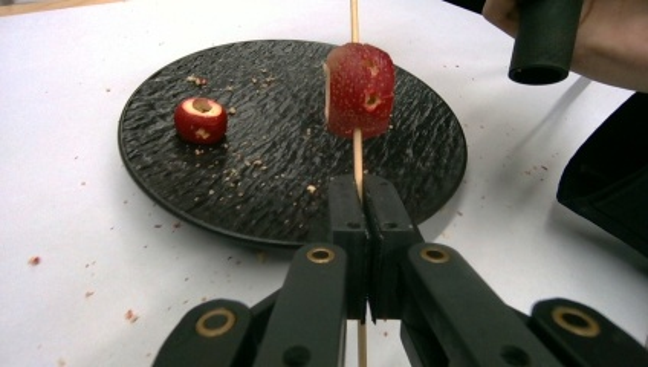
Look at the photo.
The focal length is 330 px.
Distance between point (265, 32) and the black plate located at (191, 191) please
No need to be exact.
about 246 millimetres

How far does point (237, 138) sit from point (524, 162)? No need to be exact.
about 200 millimetres

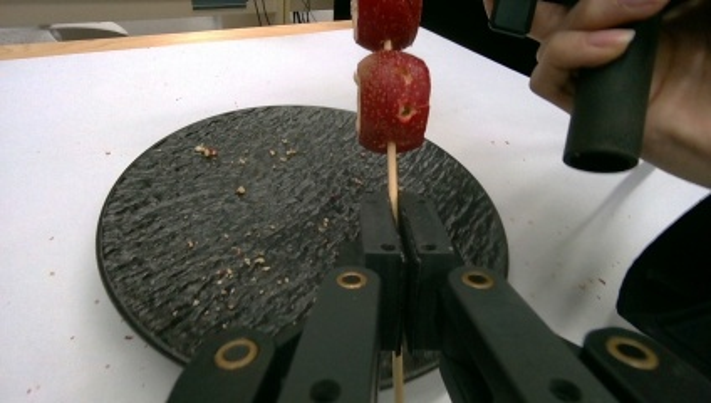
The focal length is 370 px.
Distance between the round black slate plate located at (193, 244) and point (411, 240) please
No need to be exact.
about 131 millimetres

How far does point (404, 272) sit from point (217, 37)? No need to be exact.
about 449 millimetres

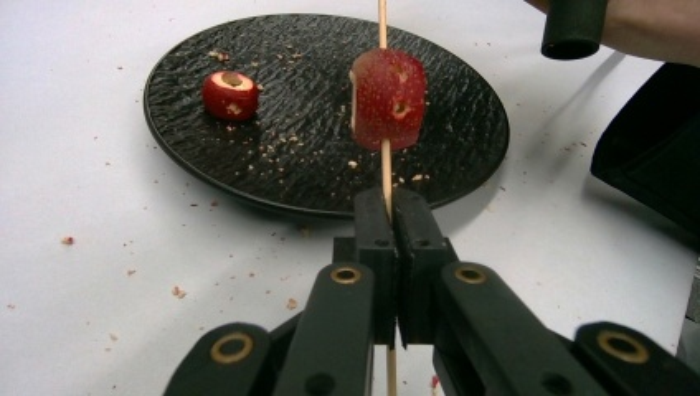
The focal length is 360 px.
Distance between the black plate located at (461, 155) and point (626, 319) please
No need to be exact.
about 104 millimetres

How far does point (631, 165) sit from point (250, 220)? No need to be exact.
about 198 millimetres

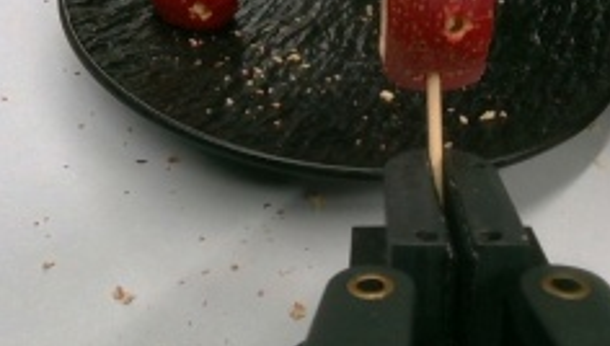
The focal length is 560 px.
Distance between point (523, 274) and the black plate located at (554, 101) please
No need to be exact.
about 123 millimetres

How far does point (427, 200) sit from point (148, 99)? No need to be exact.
about 102 millimetres

